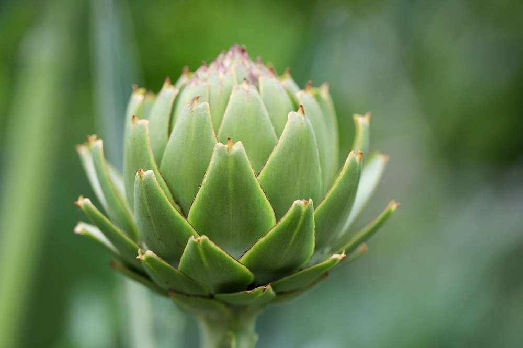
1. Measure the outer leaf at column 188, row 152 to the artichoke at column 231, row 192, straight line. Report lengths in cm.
1.9
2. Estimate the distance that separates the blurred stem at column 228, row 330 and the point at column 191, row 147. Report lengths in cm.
6.6
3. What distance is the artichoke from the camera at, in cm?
24.1
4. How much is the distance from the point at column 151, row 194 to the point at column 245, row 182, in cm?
2.8
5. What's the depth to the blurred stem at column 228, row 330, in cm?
27.6
